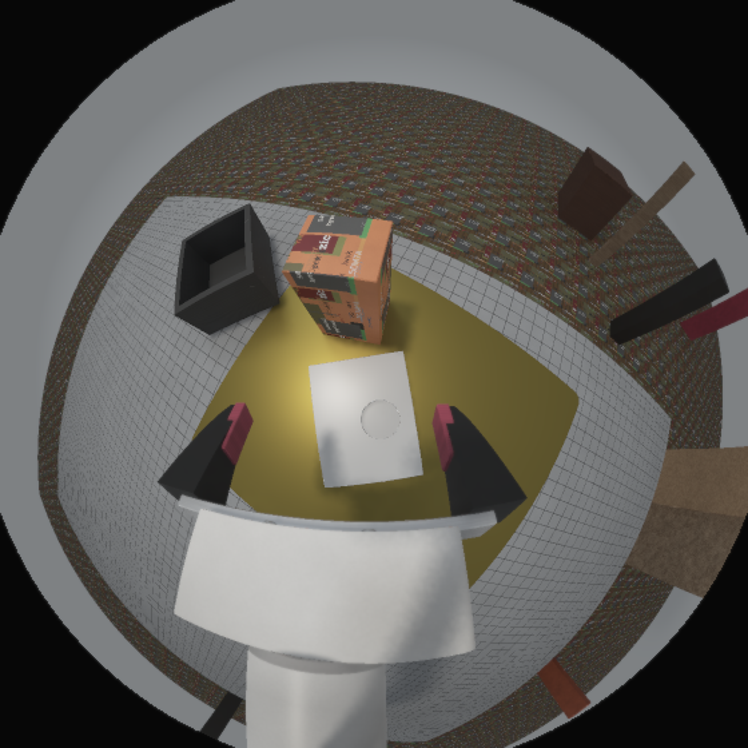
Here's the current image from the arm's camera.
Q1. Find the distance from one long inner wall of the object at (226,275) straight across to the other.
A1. 9.6 centimeters

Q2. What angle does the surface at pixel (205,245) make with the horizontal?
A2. 90°

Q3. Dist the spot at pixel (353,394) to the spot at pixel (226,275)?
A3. 25.5 centimeters

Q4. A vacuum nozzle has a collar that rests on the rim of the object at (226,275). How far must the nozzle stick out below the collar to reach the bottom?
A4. 6.6 centimeters

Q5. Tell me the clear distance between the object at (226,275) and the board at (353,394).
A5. 9.7 centimeters

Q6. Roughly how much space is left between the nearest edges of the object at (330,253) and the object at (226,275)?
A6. 6.9 centimeters

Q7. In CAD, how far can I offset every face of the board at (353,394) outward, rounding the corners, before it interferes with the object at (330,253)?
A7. 1.3 centimeters

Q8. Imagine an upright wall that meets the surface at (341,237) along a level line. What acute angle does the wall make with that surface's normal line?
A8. 0°

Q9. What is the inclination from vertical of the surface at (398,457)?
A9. 90°

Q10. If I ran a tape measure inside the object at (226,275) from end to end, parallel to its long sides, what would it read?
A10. 11.2 centimeters

